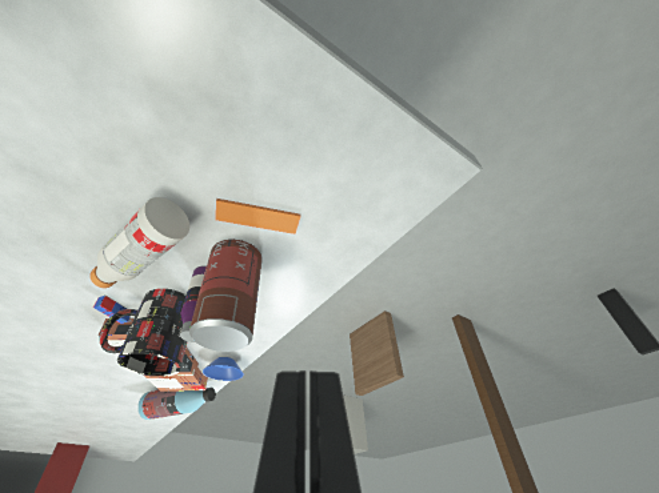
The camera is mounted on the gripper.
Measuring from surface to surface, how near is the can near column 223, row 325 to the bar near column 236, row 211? 25 mm
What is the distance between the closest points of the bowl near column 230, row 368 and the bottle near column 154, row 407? 69 mm
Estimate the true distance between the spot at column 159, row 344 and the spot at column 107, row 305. 134 mm
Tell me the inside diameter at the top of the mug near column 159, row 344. 72 mm
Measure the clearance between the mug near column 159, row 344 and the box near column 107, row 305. 20 mm
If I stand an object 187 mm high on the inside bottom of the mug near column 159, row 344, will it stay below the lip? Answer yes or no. no
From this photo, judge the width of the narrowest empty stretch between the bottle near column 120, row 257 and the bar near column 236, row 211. 28 mm
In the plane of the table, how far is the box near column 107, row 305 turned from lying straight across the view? 69 degrees
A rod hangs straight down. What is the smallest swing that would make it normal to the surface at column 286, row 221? 1 degree
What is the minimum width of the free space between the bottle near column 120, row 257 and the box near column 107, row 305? 81 mm
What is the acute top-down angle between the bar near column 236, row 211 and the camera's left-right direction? 17 degrees
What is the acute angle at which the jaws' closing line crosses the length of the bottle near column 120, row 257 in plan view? 40 degrees
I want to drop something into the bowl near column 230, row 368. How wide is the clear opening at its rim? 79 mm
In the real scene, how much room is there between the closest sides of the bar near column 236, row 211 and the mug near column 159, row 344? 168 mm
